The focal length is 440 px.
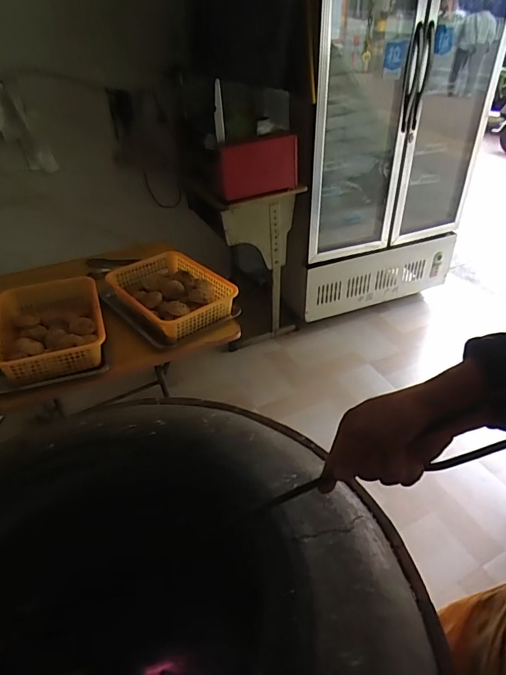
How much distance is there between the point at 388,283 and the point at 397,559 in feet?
7.196

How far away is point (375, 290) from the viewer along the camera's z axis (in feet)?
8.478

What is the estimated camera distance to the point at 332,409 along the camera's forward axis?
2166mm

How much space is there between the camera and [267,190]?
1.965 metres

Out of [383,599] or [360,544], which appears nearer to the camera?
[383,599]

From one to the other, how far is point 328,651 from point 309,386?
1840mm

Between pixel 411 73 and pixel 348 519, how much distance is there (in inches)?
79.70

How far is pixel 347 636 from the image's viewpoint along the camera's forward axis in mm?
460

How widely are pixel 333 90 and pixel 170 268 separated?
1.543m

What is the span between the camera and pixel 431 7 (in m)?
1.694

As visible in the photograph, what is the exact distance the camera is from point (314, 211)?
215.7cm

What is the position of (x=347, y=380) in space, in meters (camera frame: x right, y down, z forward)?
(0.495, 0.226, 2.312)

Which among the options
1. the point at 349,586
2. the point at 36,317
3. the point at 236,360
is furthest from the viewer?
the point at 236,360

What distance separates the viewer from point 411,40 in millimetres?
1795

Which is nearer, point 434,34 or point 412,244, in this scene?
point 434,34

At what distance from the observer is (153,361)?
1.248 meters

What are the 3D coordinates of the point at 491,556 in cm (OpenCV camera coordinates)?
(78.9, 72.5, 147.2)

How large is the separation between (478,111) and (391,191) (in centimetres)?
70.8

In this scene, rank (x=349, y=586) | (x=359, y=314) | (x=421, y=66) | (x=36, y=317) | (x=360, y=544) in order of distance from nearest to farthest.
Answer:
(x=349, y=586) → (x=360, y=544) → (x=36, y=317) → (x=421, y=66) → (x=359, y=314)

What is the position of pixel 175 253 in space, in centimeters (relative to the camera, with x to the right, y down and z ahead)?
(-27.1, -29.2, 153.5)

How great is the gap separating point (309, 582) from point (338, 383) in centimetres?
184.9

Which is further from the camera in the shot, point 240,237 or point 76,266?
point 240,237

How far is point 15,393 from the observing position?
3.613 ft
